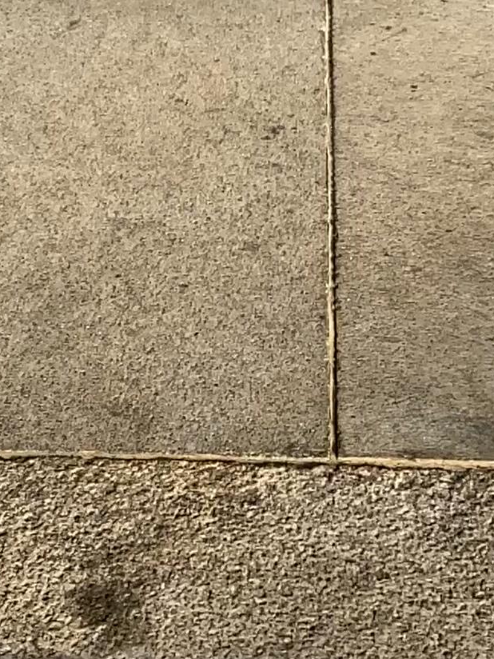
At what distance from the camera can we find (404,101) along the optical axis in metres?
2.09

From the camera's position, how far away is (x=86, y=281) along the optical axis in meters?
1.69

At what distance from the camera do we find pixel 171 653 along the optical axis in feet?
3.95

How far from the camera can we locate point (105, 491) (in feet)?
4.49

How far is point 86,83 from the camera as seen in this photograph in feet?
7.14

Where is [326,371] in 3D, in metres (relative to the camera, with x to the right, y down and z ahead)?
(0.10, 0.05, 1.52)

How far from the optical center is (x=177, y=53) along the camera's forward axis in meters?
2.27

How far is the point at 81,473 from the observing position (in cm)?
139

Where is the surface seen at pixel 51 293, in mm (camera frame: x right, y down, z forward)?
(-257, -48, 1667)

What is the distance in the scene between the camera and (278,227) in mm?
1793

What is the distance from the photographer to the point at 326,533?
1314 millimetres
